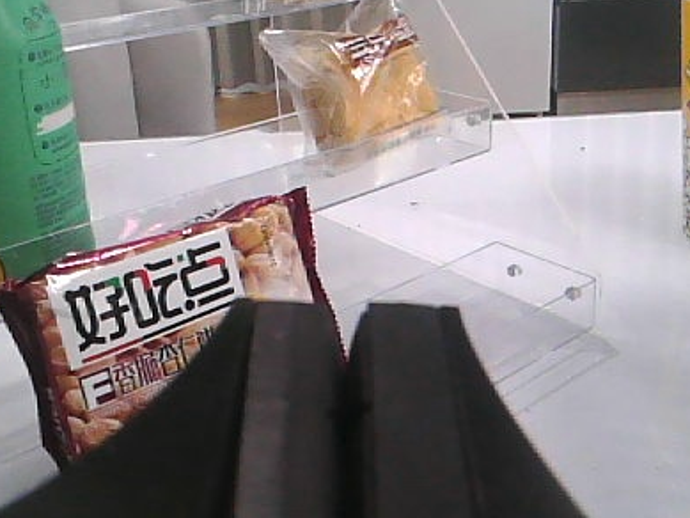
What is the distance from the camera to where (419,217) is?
0.700m

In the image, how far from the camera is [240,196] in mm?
417

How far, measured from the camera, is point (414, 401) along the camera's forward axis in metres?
0.091

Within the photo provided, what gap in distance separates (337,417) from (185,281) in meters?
0.282

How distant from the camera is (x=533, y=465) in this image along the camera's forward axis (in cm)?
8.6

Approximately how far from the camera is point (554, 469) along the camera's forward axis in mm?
417

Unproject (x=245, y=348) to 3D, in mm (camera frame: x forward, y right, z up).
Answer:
(101, -11, -10)

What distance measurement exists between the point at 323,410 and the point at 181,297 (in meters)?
0.281

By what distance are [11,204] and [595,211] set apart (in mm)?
468

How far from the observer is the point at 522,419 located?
452mm

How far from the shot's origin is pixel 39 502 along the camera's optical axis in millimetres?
74

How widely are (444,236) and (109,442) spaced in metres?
0.585

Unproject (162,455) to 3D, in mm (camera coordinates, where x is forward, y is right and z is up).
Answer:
(82, -17, -18)

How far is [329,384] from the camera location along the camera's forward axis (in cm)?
9.9

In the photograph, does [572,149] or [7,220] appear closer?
[7,220]

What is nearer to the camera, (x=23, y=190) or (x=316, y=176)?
(x=23, y=190)
